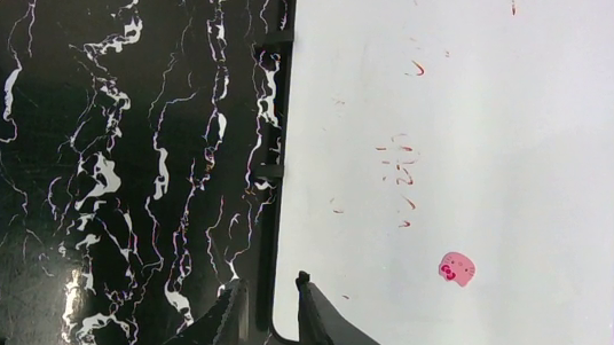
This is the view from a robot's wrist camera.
Keeping the gripper fixed, to line up with it the white board seen at (502, 135) would have to be pushed in this view to the left.
The white board seen at (502, 135) is the target; the vertical direction the pink sticker needs to travel in the image is up.
To line up with the gripper, the pink sticker should be shifted sideways, as seen in the image, to the left.
